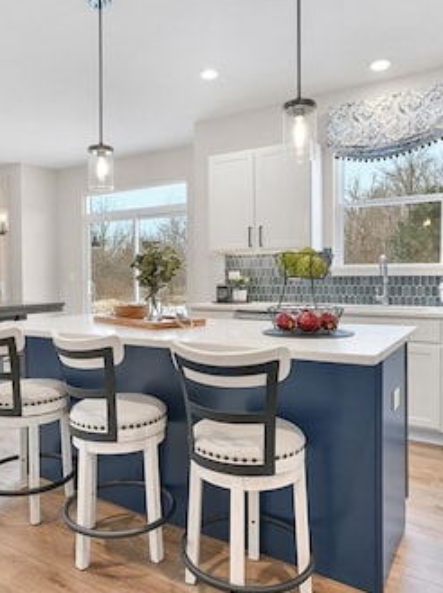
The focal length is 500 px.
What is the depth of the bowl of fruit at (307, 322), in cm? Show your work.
Edges: (264, 332), (350, 332)
Real size ≈ 38.1 cm
Size in the image = 350 - 264 = 86 px
Distance from the camera = focal length × real size / size in the image = 500 × 38.1 / 86 = 221.5 cm
